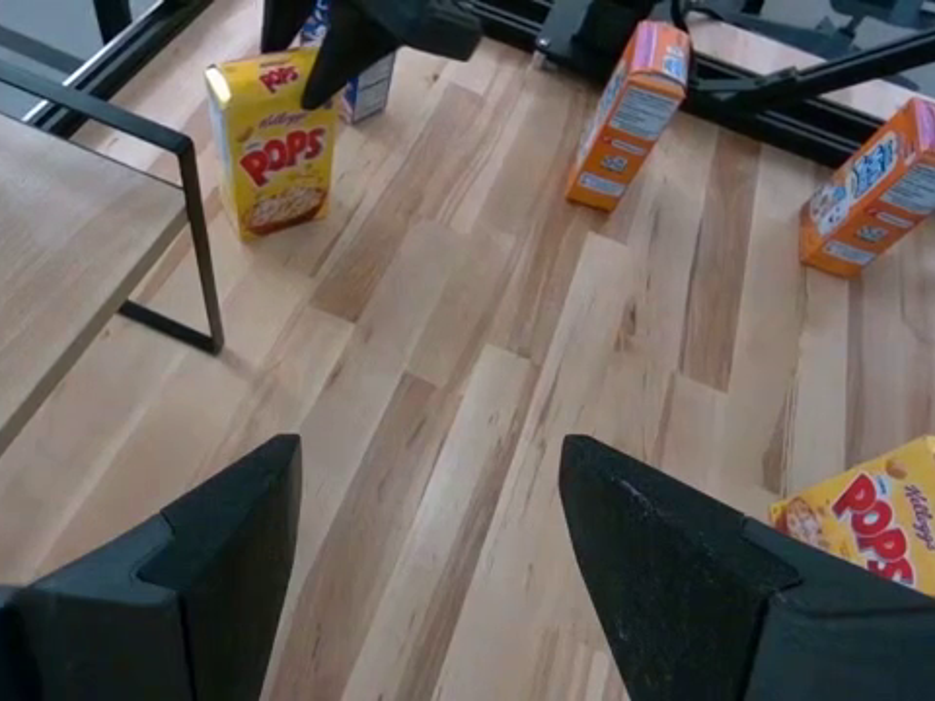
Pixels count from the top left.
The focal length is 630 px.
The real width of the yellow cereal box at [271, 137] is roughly 3.0 in.
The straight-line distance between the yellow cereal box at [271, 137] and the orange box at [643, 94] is 10.3 in.
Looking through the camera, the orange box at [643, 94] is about 17.3 in away.
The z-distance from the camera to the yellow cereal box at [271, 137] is 15.8 in.
